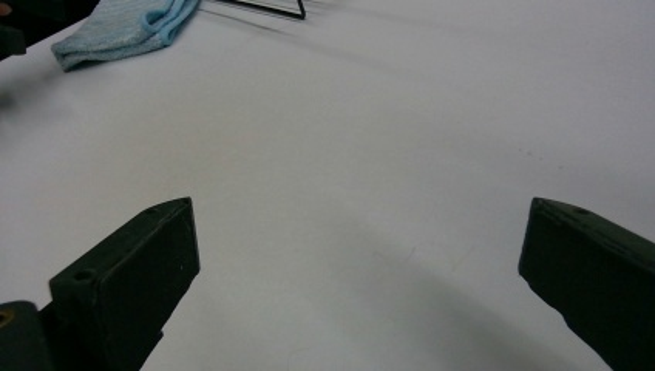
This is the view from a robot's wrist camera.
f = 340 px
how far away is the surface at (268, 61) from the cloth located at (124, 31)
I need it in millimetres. 212 millimeters.
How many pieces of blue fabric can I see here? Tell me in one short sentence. There is one piece of blue fabric.
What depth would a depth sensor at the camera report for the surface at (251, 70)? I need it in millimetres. 289 millimeters.
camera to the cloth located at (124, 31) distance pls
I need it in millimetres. 381 millimeters.
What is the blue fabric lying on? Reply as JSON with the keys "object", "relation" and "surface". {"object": "blue fabric", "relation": "on", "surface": "white tabletop"}
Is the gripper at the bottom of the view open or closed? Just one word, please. Open
